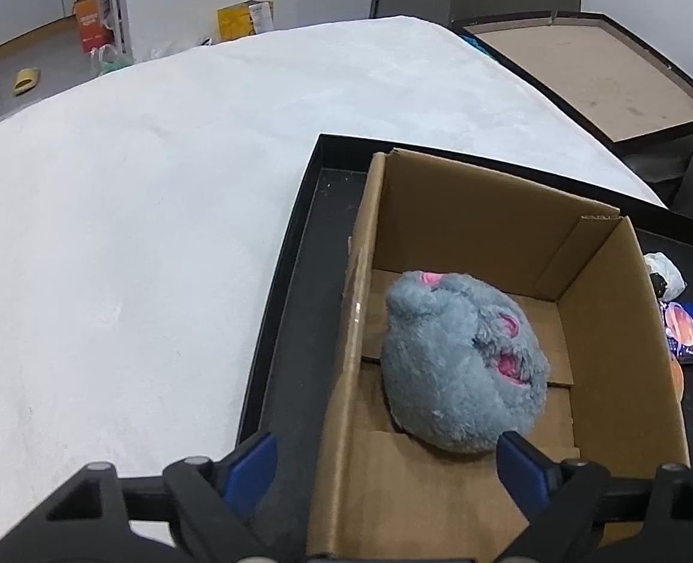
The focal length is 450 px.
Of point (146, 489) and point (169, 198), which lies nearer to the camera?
Point (146, 489) is nearer the lens.
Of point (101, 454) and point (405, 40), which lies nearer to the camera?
Point (101, 454) is nearer the lens.
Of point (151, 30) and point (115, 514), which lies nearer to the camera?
Point (115, 514) is nearer the lens.
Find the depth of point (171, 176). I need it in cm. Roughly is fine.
36cm from the camera.
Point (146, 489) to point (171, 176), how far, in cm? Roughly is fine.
I get 32cm.
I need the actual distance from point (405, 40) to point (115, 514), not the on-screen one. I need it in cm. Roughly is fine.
63cm
